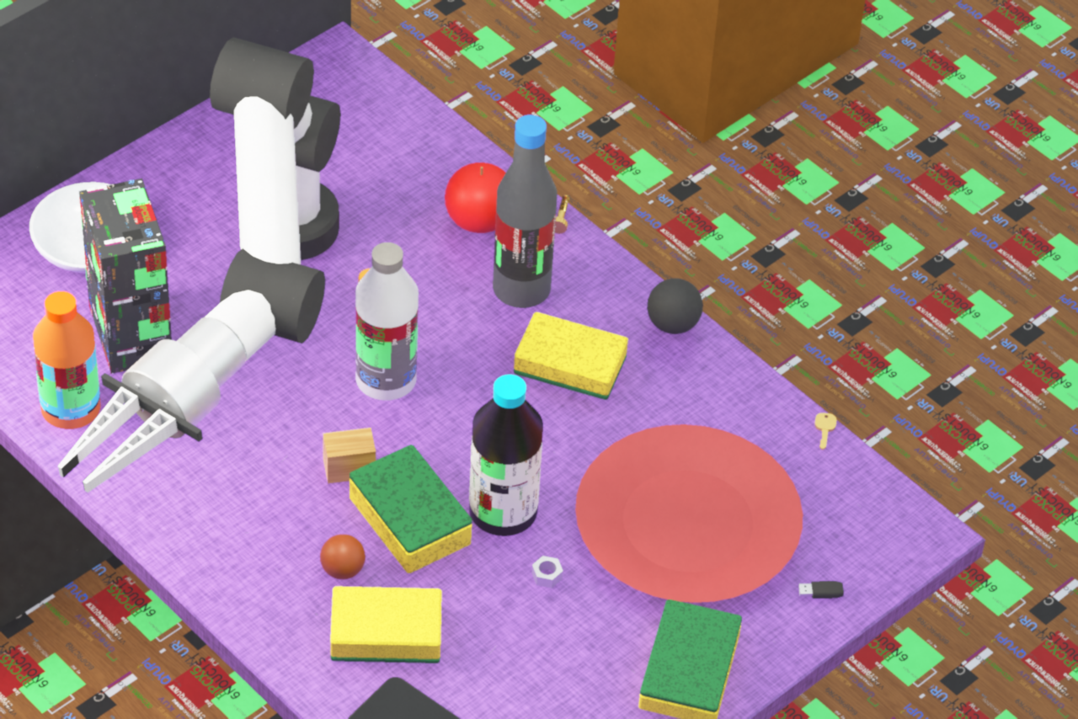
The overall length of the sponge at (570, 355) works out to 0.1 meters.
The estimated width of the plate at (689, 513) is 0.2 meters.
